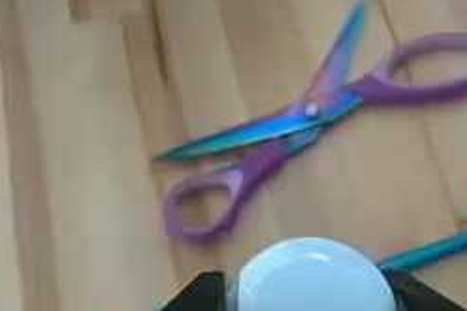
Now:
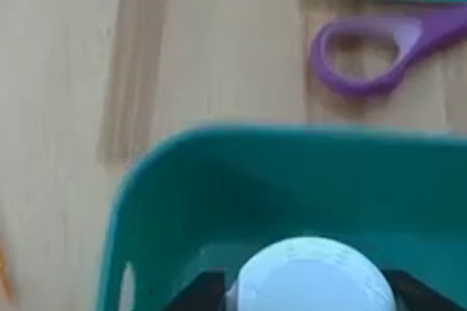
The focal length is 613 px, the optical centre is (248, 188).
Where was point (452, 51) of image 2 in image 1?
[273, 178]
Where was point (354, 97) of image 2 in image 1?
[206, 237]
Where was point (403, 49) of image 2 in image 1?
[233, 192]
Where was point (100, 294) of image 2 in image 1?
out of view
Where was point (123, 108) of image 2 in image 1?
[36, 300]
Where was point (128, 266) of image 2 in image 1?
out of view
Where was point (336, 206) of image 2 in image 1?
out of view
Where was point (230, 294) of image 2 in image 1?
on the gripper
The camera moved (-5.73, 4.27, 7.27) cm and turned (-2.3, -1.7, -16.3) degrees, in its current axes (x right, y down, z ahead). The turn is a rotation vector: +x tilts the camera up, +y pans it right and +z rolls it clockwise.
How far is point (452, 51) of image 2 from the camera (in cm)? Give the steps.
Same point in image 1: (273, 178)
Lens distortion: small
Corrected for the turn = (273, 178) rotated by (2.3, 1.7, 16.3) degrees = (296, 164)
Parallax in x = 296 - 452 = -156 px
Pixels from centre = 296 - 248 = 48 px
Depth = (focal length * move right - pixels from centre * move ahead) / parallax = (613 * (-5.73) - 48 * 7.27) / (-156) = (-3512.49 - 348.96) / (-156) = -3861.45 / (-156) = 24.8 cm
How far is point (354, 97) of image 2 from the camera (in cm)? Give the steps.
Same point in image 1: (206, 237)
Lens distortion: small
Corrected for the turn = (206, 237) rotated by (2.3, 1.7, 16.3) degrees = (216, 201)
Parallax in x = 216 - 354 = -138 px
Pixels from centre = 216 - 248 = -32 px
Depth = (focal length * move right - pixels from centre * move ahead) / parallax = (613 * (-5.73) - (-32) * 7.27) / (-138) = (-3512.49 - (-232.64)) / (-138) = -3279.85 / (-138) = 23.8 cm
